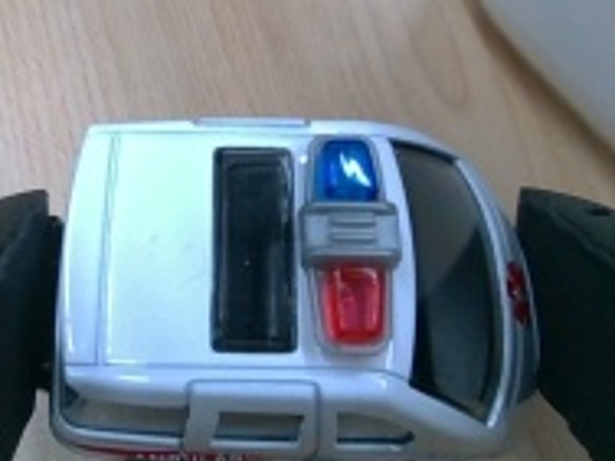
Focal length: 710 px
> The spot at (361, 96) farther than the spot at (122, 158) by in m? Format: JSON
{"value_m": 0.065}
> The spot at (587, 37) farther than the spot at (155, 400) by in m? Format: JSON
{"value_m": 0.058}
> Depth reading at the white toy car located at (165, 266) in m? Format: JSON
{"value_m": 0.082}
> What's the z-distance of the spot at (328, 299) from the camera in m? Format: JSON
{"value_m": 0.080}
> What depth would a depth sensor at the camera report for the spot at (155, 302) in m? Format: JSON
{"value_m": 0.080}
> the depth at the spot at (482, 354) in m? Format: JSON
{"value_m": 0.086}
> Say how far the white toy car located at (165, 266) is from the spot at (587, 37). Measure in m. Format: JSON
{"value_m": 0.095}
